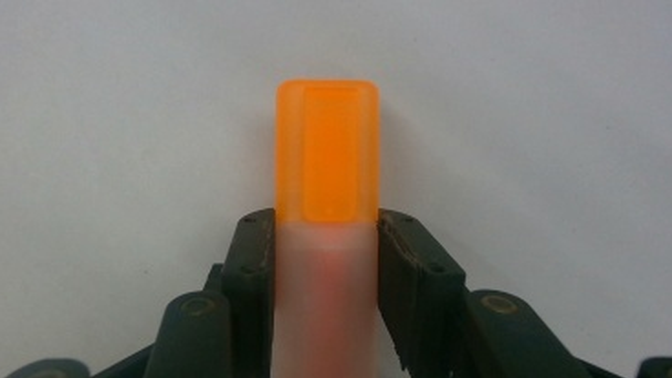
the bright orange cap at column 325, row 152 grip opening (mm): 23
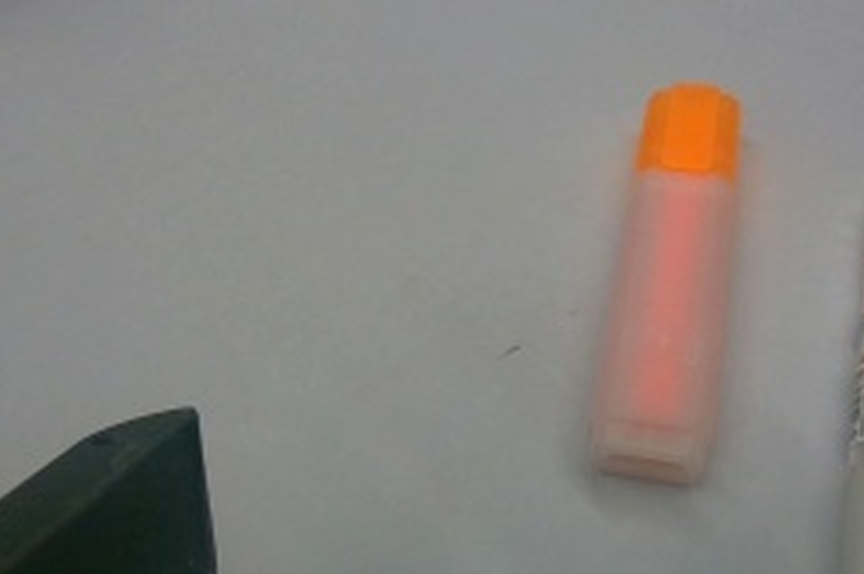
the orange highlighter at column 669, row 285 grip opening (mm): 26
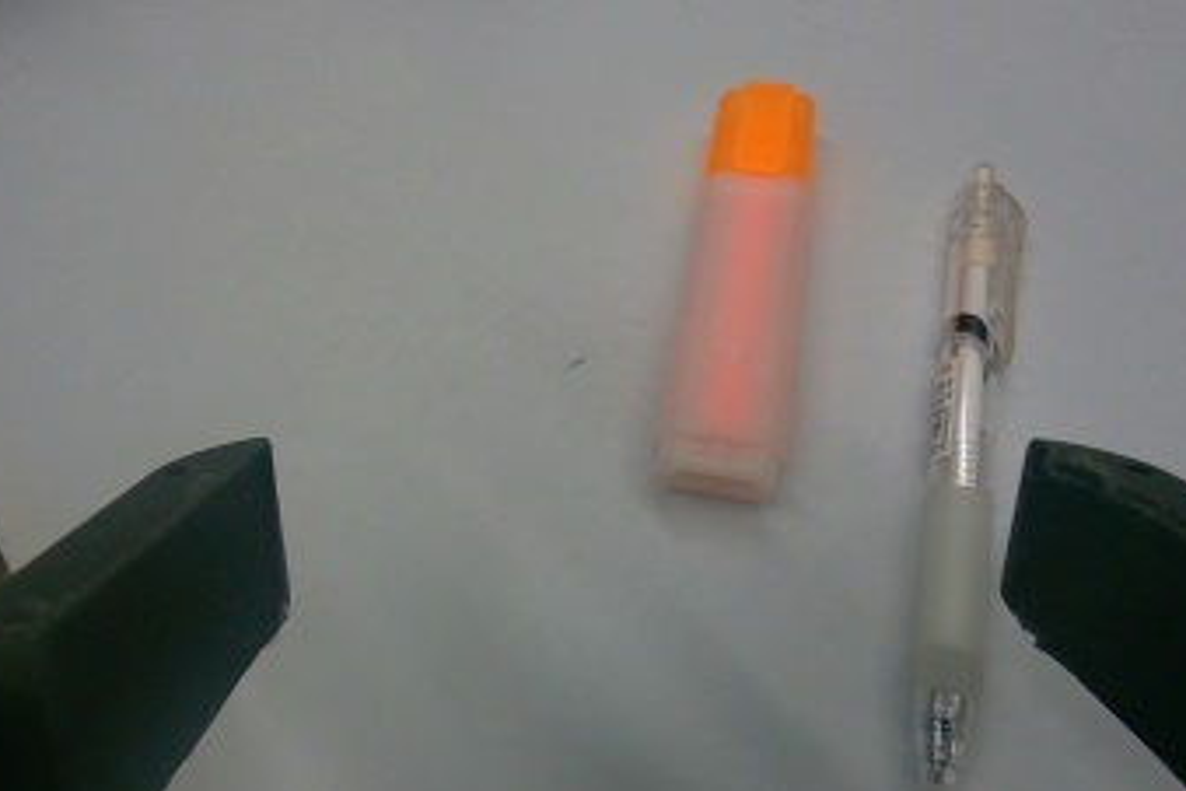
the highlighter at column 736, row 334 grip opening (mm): 26
